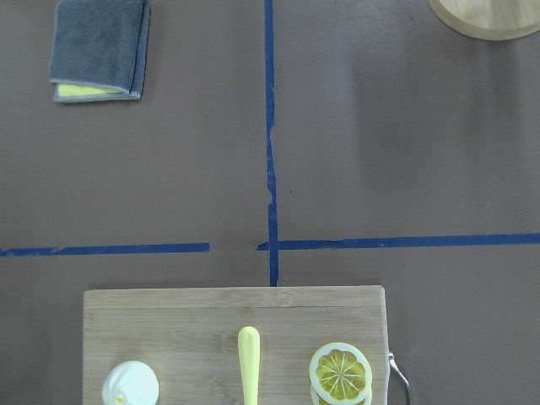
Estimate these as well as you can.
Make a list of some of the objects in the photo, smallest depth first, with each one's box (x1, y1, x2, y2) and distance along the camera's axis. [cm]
1. lemon slice: [309, 343, 372, 405], 37.3 cm
2. metal hook: [388, 352, 412, 405], 38.1 cm
3. white round object: [102, 361, 159, 405], 39.1 cm
4. yellow plastic utensil: [238, 327, 260, 405], 39.1 cm
5. wooden cutting board: [84, 286, 390, 405], 41.3 cm
6. blue cloth: [50, 0, 150, 102], 46.9 cm

